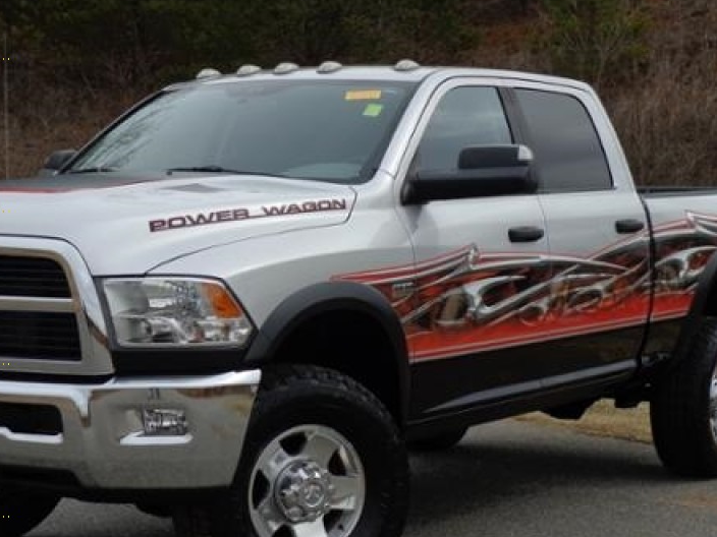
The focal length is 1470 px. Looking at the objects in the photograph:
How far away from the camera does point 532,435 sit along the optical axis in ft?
31.0

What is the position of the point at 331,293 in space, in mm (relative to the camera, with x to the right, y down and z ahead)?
(-94, 87, 5119)

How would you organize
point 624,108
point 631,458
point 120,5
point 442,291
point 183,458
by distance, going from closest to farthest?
1. point 183,458
2. point 442,291
3. point 631,458
4. point 624,108
5. point 120,5

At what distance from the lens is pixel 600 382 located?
6.90 meters

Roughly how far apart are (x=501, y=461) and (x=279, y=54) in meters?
25.0

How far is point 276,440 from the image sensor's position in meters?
4.93

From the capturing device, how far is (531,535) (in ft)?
21.0

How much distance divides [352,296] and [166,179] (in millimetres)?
924

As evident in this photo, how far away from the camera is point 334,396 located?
198 inches

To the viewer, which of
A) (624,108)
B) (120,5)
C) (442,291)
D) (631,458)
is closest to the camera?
(442,291)

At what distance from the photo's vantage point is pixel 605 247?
686 centimetres

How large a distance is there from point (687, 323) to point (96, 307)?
3992 millimetres

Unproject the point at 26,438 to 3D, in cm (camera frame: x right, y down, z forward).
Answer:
(-105, 54, 463)

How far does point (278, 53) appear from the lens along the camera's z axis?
107 feet

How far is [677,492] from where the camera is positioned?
7464 mm

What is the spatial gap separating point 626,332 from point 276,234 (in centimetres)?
259

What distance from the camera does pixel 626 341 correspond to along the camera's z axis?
7110 mm

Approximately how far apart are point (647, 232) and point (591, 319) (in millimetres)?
706

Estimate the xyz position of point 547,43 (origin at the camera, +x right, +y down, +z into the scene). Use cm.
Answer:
(422, -504, 3284)

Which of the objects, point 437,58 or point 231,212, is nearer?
point 231,212

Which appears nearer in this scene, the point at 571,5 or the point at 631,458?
the point at 631,458

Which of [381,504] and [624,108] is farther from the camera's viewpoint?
[624,108]

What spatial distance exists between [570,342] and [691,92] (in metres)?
25.1
